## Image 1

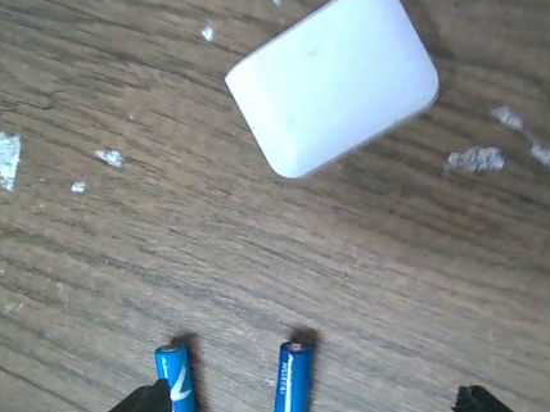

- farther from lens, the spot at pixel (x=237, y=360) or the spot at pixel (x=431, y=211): The spot at pixel (x=237, y=360).
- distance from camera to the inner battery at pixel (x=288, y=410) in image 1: 15.2 centimetres.
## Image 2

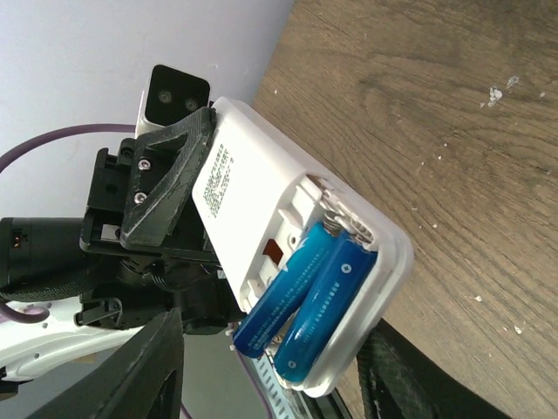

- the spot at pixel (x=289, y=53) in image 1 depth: 14.2 centimetres.
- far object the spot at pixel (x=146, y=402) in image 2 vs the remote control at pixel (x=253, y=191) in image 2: The remote control at pixel (x=253, y=191) in image 2.
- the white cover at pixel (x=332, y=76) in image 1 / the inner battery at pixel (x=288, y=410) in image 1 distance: 10.0 centimetres.
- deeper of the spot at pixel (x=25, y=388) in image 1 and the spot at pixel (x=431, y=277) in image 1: The spot at pixel (x=25, y=388) in image 1.
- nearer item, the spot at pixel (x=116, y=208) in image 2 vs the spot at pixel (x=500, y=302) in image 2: The spot at pixel (x=116, y=208) in image 2.
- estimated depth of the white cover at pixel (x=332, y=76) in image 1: 14.0 centimetres.
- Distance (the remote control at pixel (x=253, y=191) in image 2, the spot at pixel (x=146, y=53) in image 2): 50.4 centimetres.
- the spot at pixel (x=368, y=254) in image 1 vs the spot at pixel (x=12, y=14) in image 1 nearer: The spot at pixel (x=368, y=254) in image 1.
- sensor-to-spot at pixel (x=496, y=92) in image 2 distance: 27.1 centimetres.
